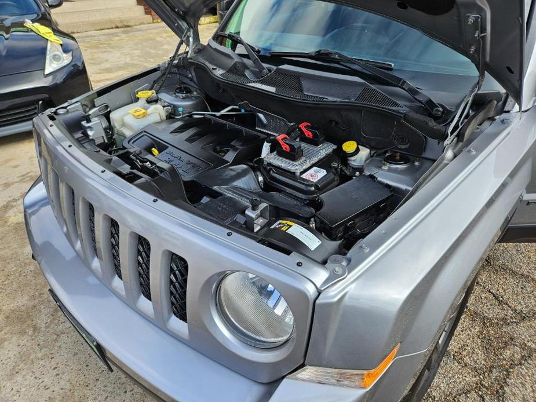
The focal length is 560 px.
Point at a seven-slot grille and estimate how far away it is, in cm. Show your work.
Location: (111, 257)
Opposite edges: (42, 171), (185, 302)
Apparent span = √((185 - 42)² + (302 - 171)²) = 194 px
True span ≈ 52.1 cm
Depth = focal length × true span / apparent span = 560 × 52.1 / 194 = 150.4 cm
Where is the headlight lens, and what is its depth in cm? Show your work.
Location: (254, 310)
Opposite edges: (222, 280), (286, 340)
Apparent span = √((286 - 222)² + (340 - 280)²) = 88 px
True span ≈ 20.1 cm
Depth = focal length × true span / apparent span = 560 × 20.1 / 88 = 127.9 cm
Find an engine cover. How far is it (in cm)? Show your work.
Location: (197, 144)
Opposite edges: (124, 142), (261, 146)
Apparent span = √((261 - 124)² + (146 - 142)²) = 137 px
True span ≈ 43.5 cm
Depth = focal length × true span / apparent span = 560 × 43.5 / 137 = 177.8 cm
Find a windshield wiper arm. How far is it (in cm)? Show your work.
Location: (376, 73)
Opposite edges: (270, 53), (444, 110)
Apparent span = √((444 - 270)² + (110 - 53)²) = 183 px
True span ≈ 55.2 cm
Depth = focal length × true span / apparent span = 560 × 55.2 / 183 = 168.9 cm
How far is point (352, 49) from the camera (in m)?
1.80
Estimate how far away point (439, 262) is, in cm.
127.8
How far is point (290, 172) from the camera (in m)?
1.56
